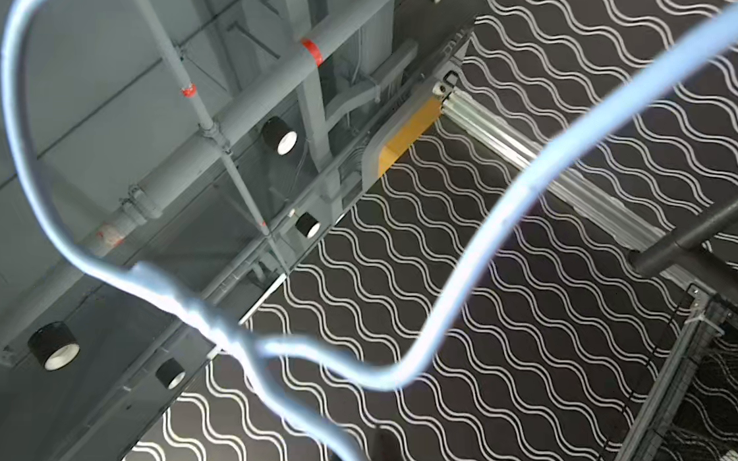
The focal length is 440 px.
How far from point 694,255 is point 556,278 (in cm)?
45.1

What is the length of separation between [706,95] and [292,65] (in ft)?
7.073

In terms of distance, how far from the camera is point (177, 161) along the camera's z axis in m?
2.175

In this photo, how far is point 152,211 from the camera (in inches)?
84.47

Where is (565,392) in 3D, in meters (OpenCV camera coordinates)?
(0.301, 0.229, 0.686)

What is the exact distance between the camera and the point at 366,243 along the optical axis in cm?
75.3

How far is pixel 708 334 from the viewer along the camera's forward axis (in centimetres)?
69.2

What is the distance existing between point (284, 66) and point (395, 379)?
2.493 meters

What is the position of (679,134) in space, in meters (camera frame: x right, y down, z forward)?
(0.425, -0.123, 0.597)

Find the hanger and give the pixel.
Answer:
[510,206]

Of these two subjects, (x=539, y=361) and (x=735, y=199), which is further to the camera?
(x=539, y=361)

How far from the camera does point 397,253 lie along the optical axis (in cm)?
74.9

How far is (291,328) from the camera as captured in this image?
2.286 feet

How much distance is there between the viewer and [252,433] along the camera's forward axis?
643mm

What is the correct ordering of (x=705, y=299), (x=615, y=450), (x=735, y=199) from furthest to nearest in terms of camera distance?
(x=705, y=299), (x=615, y=450), (x=735, y=199)

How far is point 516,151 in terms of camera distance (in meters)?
0.807

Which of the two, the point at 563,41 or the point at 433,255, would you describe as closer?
the point at 563,41

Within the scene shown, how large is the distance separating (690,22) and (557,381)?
487 mm
